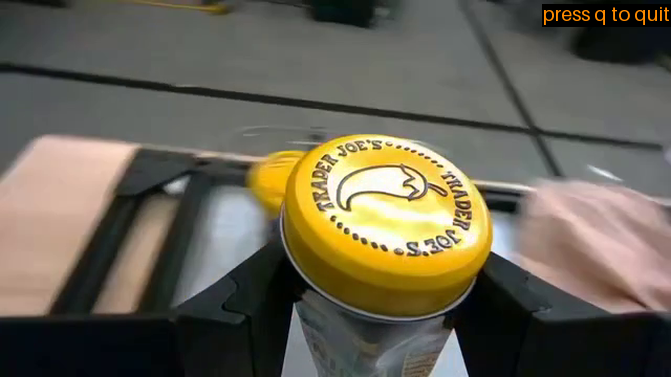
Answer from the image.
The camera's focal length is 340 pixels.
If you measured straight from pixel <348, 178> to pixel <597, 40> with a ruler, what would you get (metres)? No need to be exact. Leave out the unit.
3.5
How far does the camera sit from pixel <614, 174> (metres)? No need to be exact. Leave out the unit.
1.9
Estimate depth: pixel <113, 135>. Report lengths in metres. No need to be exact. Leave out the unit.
1.5
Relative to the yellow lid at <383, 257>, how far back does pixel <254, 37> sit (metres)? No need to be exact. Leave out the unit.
2.2
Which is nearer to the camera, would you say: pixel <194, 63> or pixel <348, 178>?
pixel <348, 178>
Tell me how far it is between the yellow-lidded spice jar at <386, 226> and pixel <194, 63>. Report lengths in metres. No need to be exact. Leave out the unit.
2.2
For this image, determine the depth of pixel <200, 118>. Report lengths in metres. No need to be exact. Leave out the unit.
1.7
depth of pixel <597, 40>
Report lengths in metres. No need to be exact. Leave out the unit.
2.7
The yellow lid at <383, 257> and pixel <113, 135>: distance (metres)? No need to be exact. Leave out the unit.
1.8
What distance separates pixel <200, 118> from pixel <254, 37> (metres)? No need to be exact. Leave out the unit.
0.9
